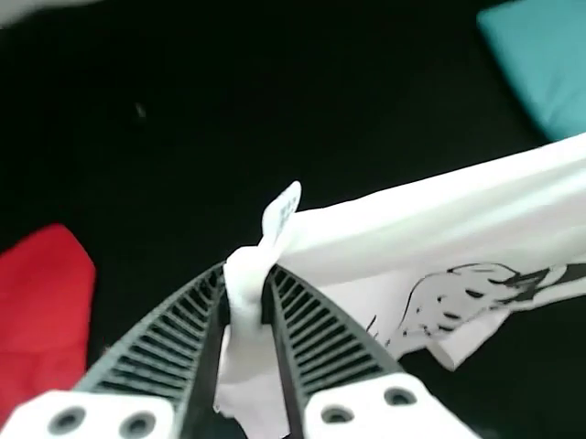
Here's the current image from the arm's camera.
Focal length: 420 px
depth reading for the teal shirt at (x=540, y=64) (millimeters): 408
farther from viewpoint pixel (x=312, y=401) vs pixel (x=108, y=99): pixel (x=108, y=99)
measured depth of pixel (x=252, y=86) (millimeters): 408
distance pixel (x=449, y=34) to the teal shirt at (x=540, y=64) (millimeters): 95
